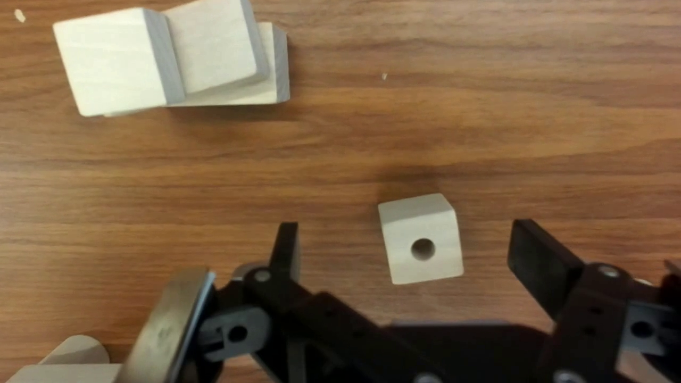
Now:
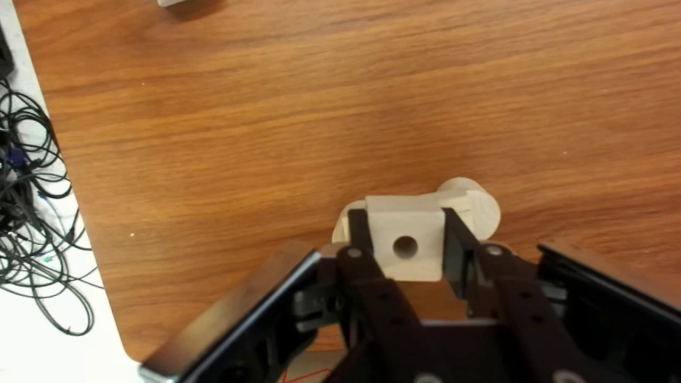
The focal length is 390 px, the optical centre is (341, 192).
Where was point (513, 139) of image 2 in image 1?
hidden
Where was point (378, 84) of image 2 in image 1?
[87, 222]
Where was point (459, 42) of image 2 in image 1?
[168, 196]
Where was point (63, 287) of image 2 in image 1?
out of view
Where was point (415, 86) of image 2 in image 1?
[125, 230]
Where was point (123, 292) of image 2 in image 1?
out of view
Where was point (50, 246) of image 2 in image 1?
out of view
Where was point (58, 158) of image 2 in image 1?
out of view
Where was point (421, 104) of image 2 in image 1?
[131, 248]
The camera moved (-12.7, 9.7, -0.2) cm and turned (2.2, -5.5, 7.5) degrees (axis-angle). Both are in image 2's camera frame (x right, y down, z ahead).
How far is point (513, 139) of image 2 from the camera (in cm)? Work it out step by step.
Match in image 1: hidden, so can't triangulate
Depth ≈ 21.0 cm
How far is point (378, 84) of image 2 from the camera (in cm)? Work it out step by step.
Match in image 1: (87, 222)
Lens distortion: small
Corrected for the turn = (87, 222) rotated by (-2.2, 5.5, -7.5) degrees = (143, 264)
Shift in x = 143 - 378 = -235 px
Pixels from centre = 143 - 341 = -198 px
Depth = (focal length * move right - pixels from centre * move ahead) / shift = (390 * (-12.7) - (-198) * (-0.2)) / (-235) = (-4953 - 39.6) / (-235) = -4992.6 / (-235) = 21.2 cm
